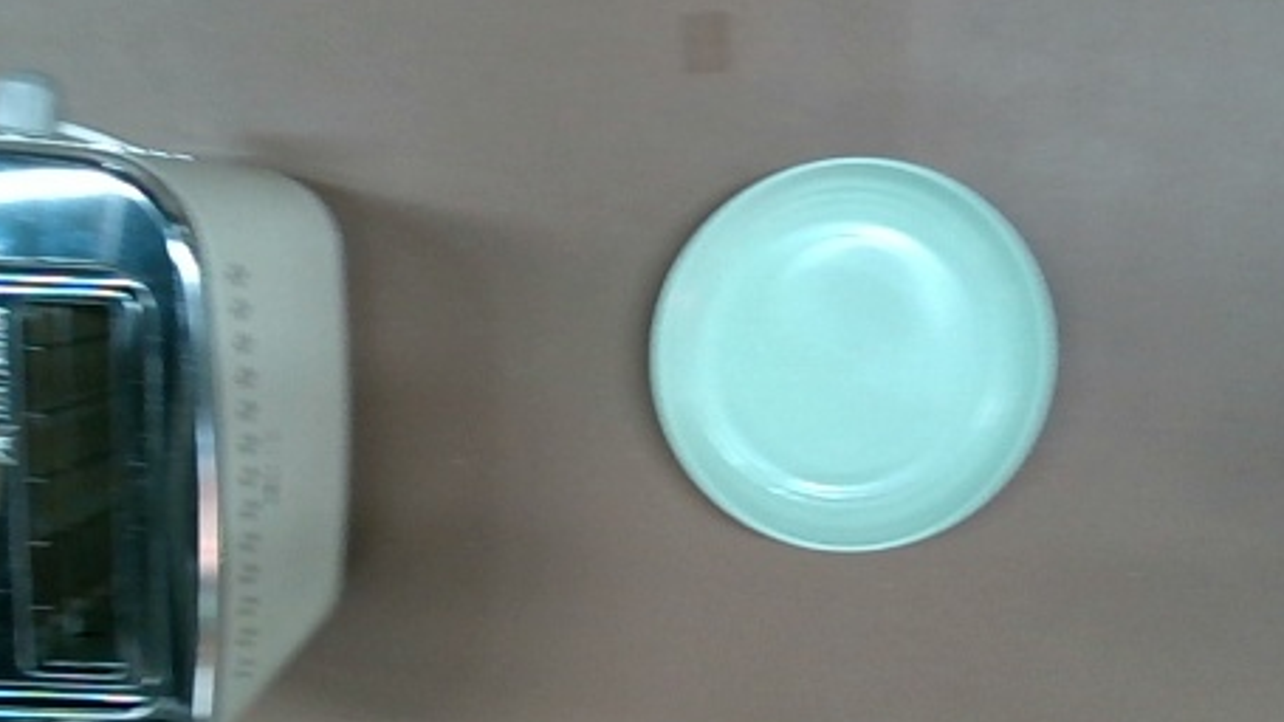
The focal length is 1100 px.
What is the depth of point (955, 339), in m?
0.559
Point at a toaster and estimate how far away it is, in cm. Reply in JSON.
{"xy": [145, 291], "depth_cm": 38.4}
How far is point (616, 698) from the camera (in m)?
0.593
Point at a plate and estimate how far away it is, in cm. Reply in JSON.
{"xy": [853, 331], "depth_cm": 56.1}
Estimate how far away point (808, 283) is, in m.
0.557
